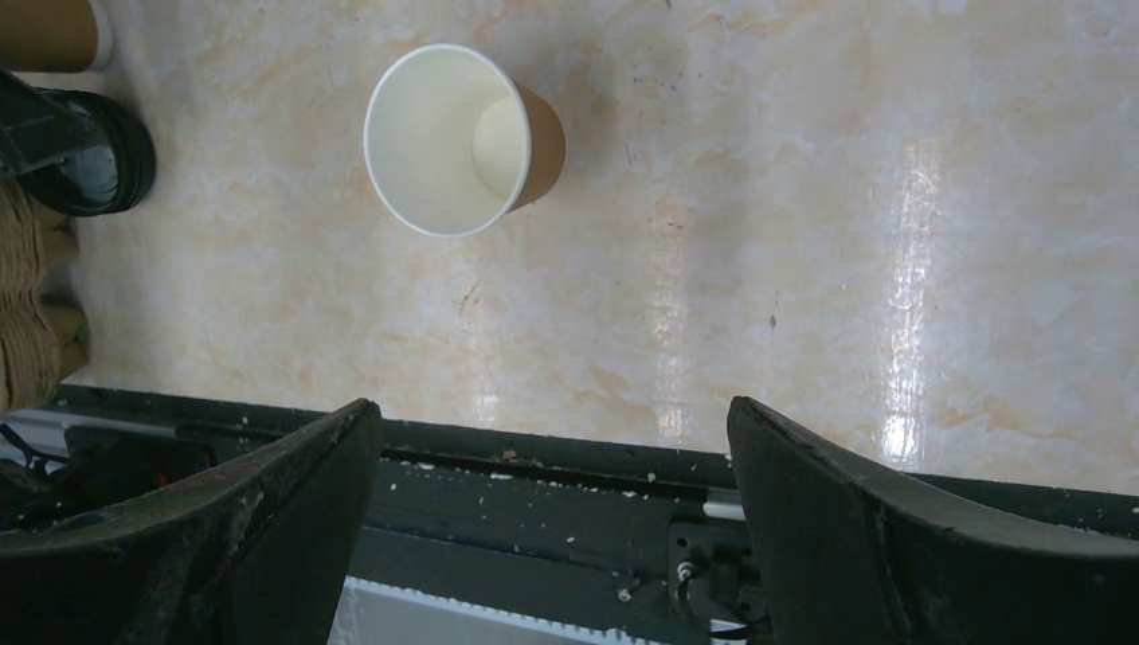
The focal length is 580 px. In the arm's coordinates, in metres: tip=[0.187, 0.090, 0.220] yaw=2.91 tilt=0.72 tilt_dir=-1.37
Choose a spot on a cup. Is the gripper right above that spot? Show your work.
Cup: at (464, 135)
Going straight down, the gripper lands at: (683, 288)
Gap right in the picture ≈ -0.137 m
Gap up in the picture ≈ 0.089 m
Picture right, in the arm's axes = (cos(yaw), sin(yaw)) = (cos(2.91), sin(2.91)) = (-0.973, 0.230)
Picture up, in the arm's axes = (-sin(yaw), cos(yaw)) = (-0.230, -0.973)
Move = gap right × picture right + gap up × picture up = -0.137 × (-0.973, 0.230) + 0.089 × (-0.230, -0.973) = (0.113, -0.118) m
Goal = tip + move = (0.187, 0.090) + (0.113, -0.118) = (0.300, -0.028) m
Length of the move = √(0.113² + (-0.118)²) = 0.163 m
Lined up (within 0.02 m)? 0.163 ≥ 0.02, so no
